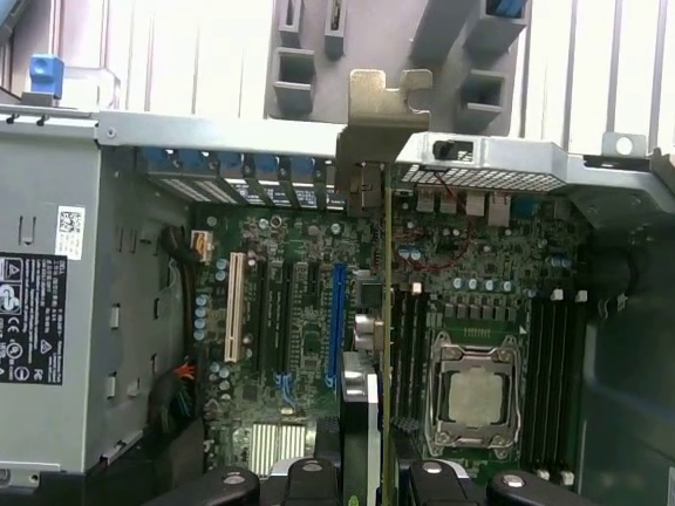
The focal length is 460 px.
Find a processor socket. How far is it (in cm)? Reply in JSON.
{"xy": [472, 410], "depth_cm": 37.3}
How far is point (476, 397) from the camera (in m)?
0.373
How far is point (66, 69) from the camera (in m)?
0.251
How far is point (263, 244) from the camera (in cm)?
37.4
